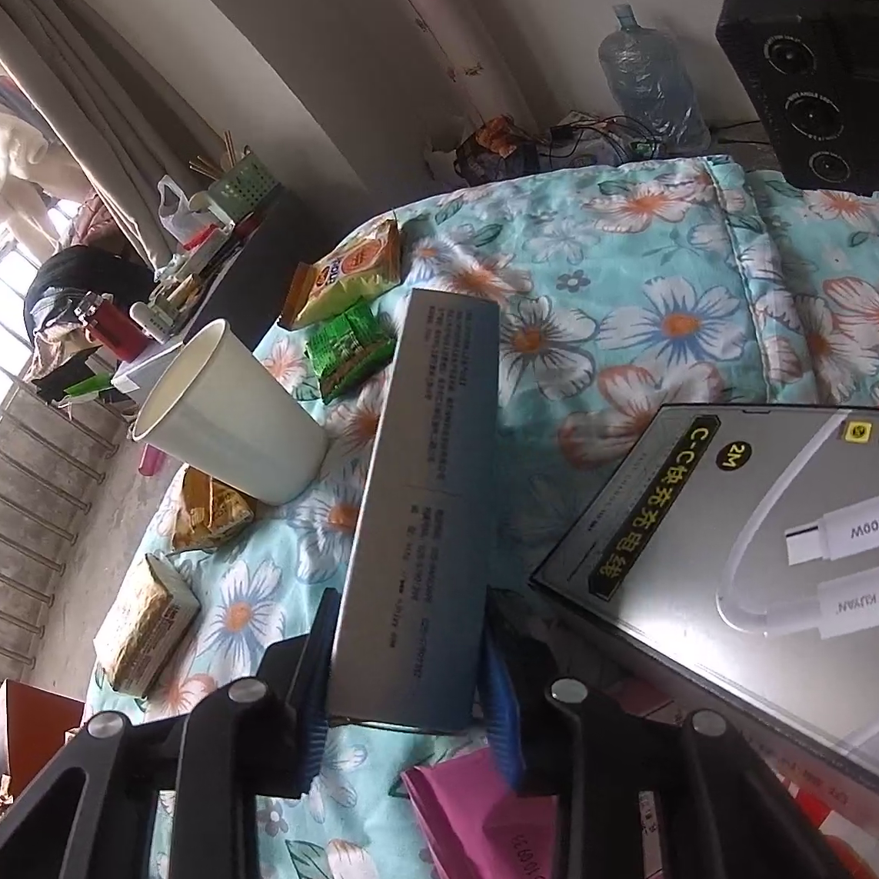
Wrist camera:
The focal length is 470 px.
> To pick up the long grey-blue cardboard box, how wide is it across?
1.3 inches
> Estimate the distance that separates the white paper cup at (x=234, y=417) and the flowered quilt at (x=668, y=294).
8.2 inches
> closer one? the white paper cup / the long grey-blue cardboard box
the long grey-blue cardboard box
